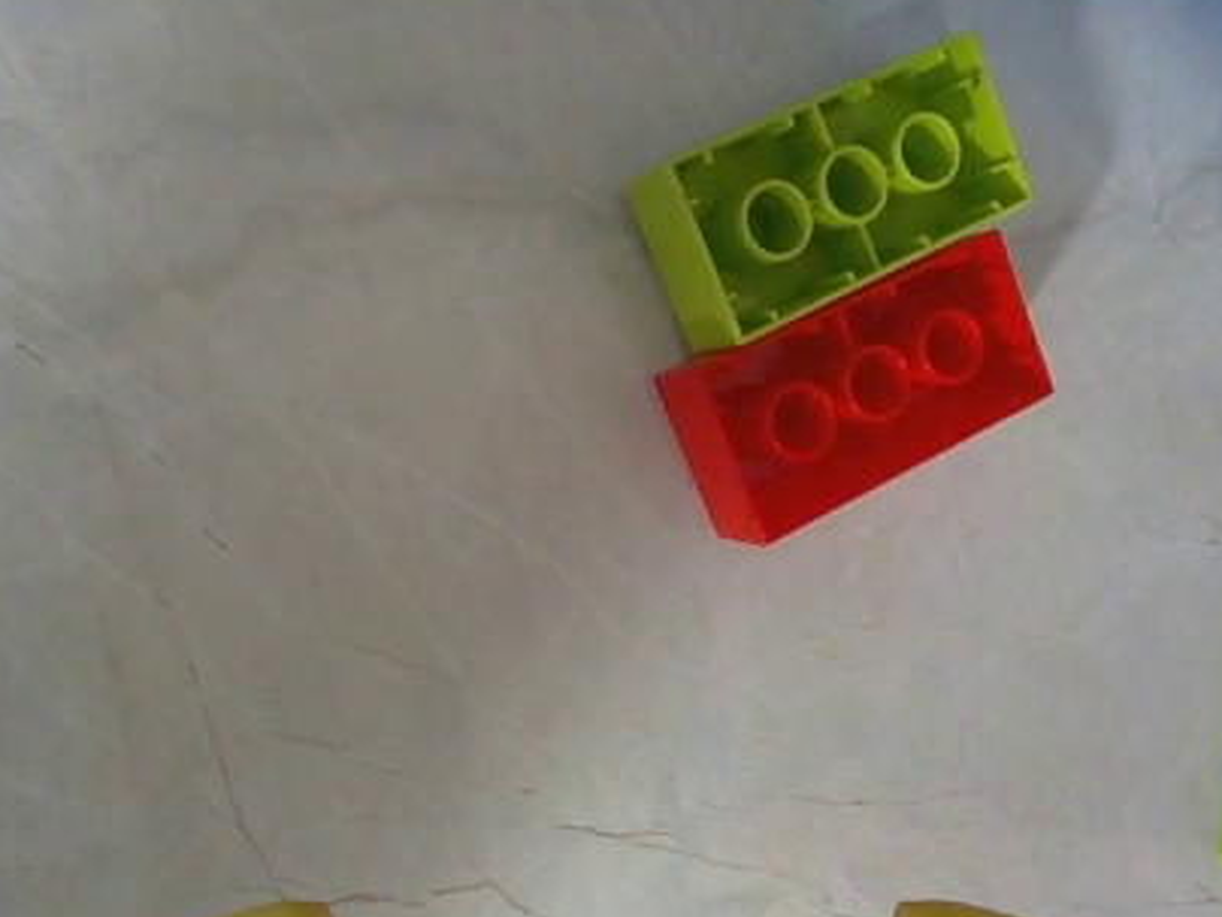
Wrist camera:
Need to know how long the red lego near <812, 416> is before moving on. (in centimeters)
6.6 cm
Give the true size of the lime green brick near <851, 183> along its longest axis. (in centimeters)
6.7 cm
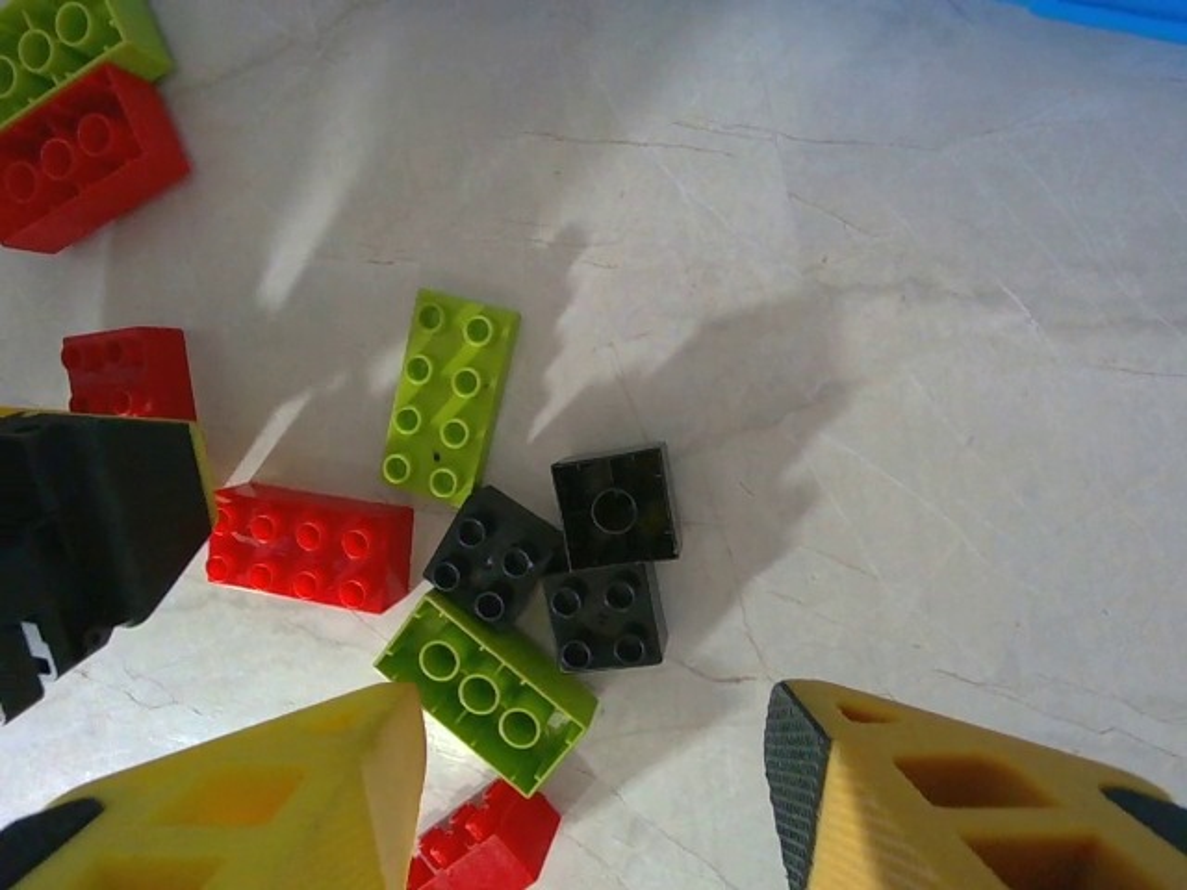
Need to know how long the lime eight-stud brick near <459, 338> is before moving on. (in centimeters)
6.2 cm
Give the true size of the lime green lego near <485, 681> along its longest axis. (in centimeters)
6.3 cm
